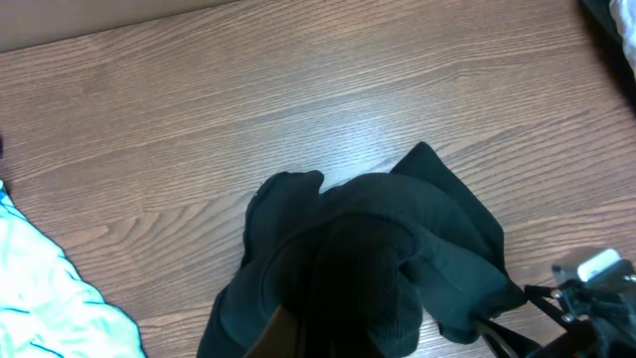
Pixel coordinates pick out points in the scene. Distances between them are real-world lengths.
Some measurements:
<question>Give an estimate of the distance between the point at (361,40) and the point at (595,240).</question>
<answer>39.3cm</answer>
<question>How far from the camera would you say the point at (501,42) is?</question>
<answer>42.9cm</answer>
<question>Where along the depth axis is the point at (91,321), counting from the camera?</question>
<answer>38.2cm</answer>
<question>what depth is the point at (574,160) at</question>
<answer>41.3cm</answer>
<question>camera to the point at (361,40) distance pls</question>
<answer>42.8cm</answer>
